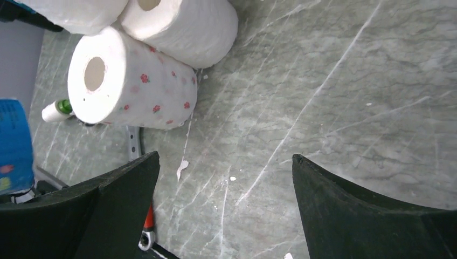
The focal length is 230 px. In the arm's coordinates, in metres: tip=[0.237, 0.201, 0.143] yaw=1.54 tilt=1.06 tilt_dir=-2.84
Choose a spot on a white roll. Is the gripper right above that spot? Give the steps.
White roll: at (187, 27)
Spot straight below the gripper: (287, 155)
Error right in the picture ≈ -0.075 m
Error up in the picture ≈ 0.132 m
Picture right, in the arm's axes = (cos(yaw), sin(yaw)) = (cos(1.54), sin(1.54)) = (0.031, 1.000)
Picture up, in the arm's axes = (-sin(yaw), cos(yaw)) = (-1.000, 0.031)
Move = error right × picture right + error up × picture up = -0.075 × (0.031, 1.000) + 0.132 × (-1.000, 0.031) = (-0.134, -0.071) m
New position = tip + move = (0.237, 0.201) + (-0.134, -0.071) = (0.103, 0.130) m
Distance to move = √((-0.134)² + (-0.071)²) = 0.152 m
Lined up (within 0.02 m)? 0.152 ≥ 0.02, so no
